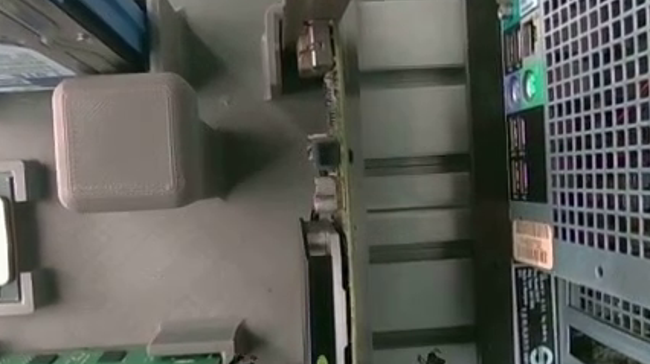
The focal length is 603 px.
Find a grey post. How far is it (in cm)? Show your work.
Location: (122, 141)
Edges: (130, 74), (141, 210)
Apparent size = √((141 − 130)² + (210 − 74)²) = 136 px
Physical size ≈ 2.9 cm
Depth = focal length × physical size / apparent size = 603 × 2.9 / 136 = 12.9 cm
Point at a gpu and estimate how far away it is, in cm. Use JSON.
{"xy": [331, 357], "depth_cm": 19.3}
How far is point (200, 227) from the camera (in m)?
0.27
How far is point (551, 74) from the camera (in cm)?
21.3
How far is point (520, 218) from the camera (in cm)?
24.6
